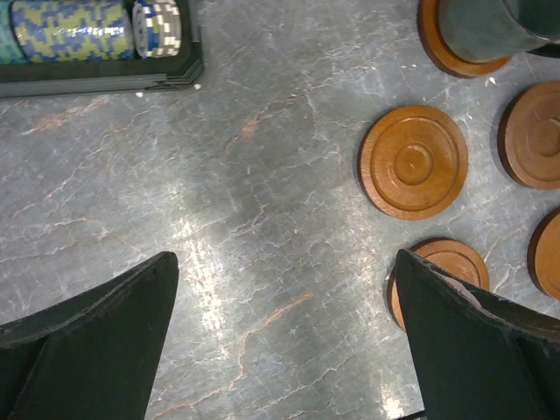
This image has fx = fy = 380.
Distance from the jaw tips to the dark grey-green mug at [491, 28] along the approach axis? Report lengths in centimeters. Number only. 21.1
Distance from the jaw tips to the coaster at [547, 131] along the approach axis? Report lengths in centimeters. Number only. 22.4
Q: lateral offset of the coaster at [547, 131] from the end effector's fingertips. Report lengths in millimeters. right by 267
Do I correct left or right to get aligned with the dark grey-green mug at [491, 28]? right
